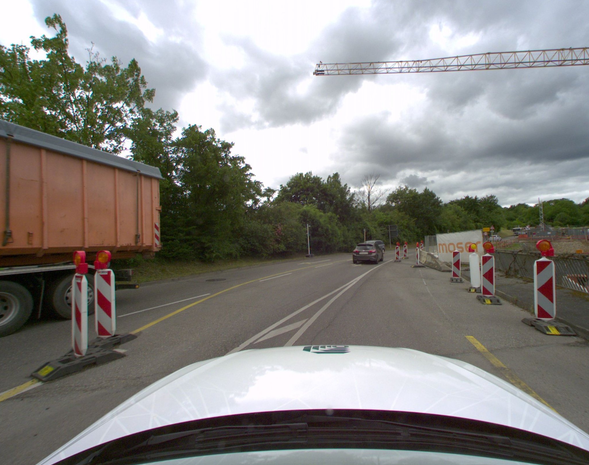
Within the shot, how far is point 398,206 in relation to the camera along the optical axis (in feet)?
176

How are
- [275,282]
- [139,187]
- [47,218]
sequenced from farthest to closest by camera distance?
[275,282] → [139,187] → [47,218]

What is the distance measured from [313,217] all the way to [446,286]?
1873 centimetres

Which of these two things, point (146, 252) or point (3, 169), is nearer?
point (3, 169)

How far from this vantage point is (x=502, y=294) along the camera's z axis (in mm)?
6865

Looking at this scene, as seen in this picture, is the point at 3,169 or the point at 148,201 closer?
the point at 3,169

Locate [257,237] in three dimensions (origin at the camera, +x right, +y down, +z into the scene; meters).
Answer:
(-2.72, 0.37, 21.64)

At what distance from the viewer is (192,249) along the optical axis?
1759cm

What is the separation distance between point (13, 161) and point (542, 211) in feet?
248

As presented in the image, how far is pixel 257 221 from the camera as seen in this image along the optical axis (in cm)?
2388

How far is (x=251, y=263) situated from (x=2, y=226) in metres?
15.0

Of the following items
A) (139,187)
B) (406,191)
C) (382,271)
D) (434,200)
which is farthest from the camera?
(406,191)

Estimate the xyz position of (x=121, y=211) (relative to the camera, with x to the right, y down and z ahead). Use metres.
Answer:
(-4.38, -0.53, 7.68)

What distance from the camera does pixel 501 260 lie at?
1201cm

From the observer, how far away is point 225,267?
16.9 m

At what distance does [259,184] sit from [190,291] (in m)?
17.7

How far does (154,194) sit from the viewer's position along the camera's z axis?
28.3 feet

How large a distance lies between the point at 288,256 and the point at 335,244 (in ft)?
21.8

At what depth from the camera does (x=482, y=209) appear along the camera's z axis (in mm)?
74221

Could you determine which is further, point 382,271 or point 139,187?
point 382,271

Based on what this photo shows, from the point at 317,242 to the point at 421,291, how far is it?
19.9 meters

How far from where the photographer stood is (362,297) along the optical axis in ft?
25.0

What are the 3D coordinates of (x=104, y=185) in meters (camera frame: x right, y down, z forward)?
(-4.50, -1.09, 7.23)
